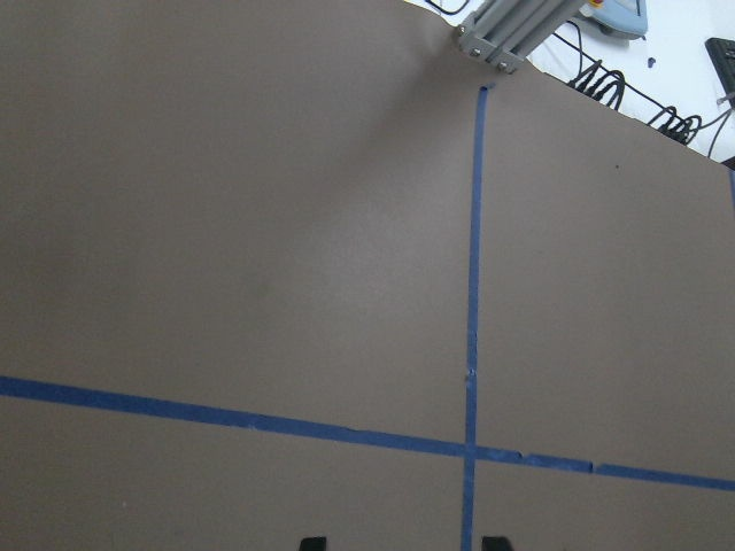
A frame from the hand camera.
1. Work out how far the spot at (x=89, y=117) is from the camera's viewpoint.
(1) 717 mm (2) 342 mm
2
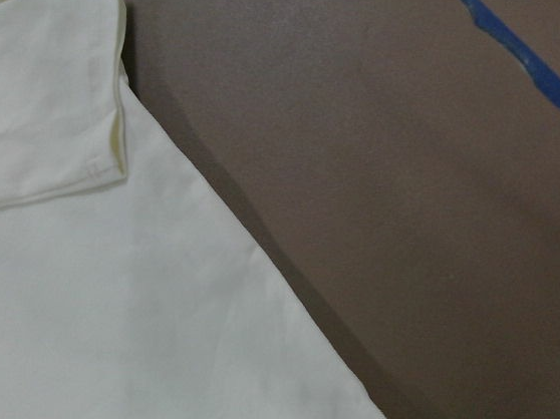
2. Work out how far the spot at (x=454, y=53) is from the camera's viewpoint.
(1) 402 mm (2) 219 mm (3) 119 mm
2
